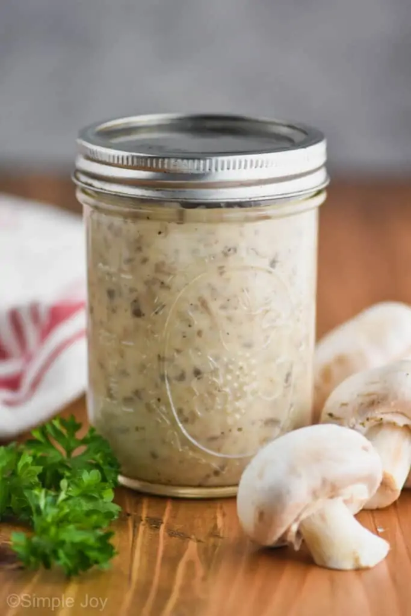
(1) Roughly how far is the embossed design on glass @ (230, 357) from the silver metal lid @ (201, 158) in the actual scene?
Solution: 58 mm
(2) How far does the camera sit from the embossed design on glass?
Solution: 442 mm
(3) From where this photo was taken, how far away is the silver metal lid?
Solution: 424 mm
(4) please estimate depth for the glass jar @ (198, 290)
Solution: 436 mm
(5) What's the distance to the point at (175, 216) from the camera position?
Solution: 431 mm
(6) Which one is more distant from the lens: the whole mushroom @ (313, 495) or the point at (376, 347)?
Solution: the point at (376, 347)
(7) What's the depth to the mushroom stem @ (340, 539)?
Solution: 410 mm
